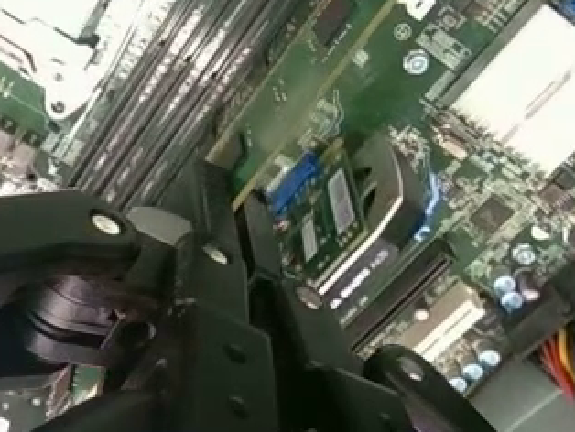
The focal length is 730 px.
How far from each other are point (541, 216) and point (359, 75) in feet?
0.288

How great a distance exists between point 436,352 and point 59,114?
171 mm

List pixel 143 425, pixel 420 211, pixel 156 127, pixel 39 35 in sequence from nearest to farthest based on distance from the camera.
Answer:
pixel 143 425 < pixel 420 211 < pixel 39 35 < pixel 156 127

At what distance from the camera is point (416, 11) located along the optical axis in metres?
0.245

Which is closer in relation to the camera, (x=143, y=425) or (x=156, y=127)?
(x=143, y=425)

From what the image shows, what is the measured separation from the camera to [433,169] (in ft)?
0.896

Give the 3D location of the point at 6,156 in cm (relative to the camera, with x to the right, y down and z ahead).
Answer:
(-10.6, -2.3, 26.3)

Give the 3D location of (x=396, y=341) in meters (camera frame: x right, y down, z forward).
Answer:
(0.044, 0.052, 0.307)

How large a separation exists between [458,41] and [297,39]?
53 mm

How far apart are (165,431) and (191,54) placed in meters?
0.186

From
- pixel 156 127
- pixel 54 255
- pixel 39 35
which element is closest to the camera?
pixel 54 255

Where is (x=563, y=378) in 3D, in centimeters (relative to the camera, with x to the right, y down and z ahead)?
(9.6, 5.7, 27.1)

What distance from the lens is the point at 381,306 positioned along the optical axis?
11.75 inches

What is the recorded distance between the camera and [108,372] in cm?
11.4

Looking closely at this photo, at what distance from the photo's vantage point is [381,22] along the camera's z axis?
0.811 ft

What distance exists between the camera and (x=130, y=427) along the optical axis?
0.082 meters

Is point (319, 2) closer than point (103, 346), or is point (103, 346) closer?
point (103, 346)

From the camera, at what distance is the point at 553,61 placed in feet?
0.796

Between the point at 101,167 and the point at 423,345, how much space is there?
143 mm

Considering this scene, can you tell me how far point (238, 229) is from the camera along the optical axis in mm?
155

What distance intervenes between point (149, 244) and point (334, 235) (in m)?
0.095

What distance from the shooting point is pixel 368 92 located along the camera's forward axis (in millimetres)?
258

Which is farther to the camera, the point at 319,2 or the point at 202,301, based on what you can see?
the point at 319,2
